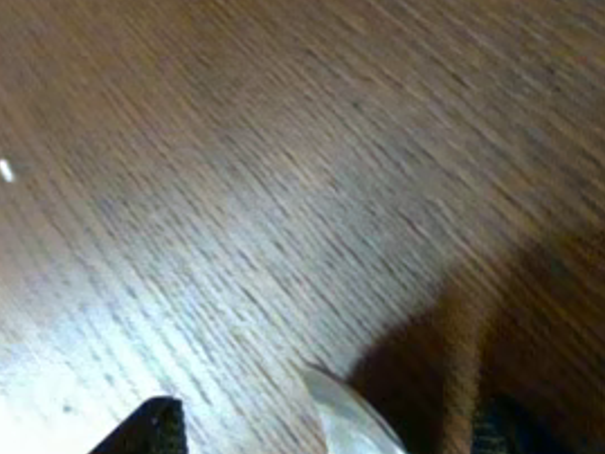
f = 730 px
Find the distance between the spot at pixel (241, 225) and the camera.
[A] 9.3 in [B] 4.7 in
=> B
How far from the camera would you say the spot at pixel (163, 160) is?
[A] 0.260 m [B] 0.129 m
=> B
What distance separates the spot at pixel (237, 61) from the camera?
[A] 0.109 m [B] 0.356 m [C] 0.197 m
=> A
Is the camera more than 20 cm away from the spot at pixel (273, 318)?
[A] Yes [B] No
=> B
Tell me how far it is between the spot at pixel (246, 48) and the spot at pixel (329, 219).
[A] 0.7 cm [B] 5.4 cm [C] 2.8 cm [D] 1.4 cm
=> C
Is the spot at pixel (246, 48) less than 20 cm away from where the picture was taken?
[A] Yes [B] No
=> A
